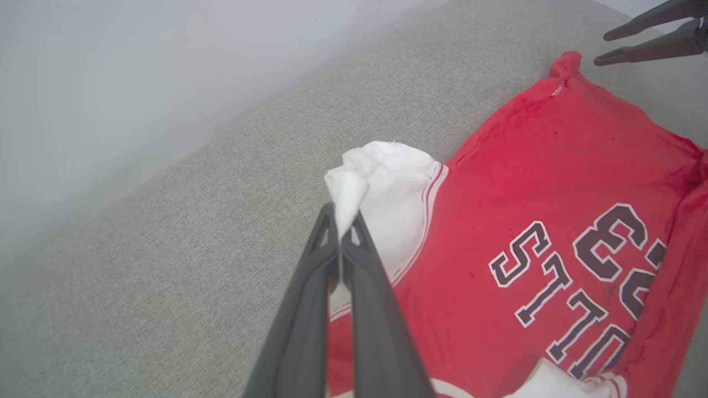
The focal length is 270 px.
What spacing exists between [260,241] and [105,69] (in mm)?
325

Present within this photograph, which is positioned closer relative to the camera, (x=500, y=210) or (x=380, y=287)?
(x=380, y=287)

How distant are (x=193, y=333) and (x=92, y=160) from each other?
0.364 m

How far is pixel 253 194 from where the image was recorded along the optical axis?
277 mm

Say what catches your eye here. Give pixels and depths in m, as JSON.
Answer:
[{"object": "pale wall", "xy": [111, 83], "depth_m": 0.353}]

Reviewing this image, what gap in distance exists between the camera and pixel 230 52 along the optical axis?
1.407 ft

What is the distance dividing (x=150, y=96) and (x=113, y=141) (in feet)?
0.300

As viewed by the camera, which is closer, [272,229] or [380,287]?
[380,287]

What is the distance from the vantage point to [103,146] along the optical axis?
1.304ft

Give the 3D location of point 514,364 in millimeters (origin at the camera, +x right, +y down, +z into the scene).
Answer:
(119, 130, 195)

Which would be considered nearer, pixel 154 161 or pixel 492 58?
pixel 492 58

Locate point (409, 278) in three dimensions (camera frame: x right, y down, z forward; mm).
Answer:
(46, 73, 222)

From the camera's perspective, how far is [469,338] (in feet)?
0.665

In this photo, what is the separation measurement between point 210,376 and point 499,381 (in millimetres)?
214

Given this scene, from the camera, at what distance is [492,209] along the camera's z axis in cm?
24.9

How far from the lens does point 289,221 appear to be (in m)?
0.257

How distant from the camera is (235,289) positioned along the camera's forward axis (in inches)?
9.01

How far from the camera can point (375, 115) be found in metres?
0.321
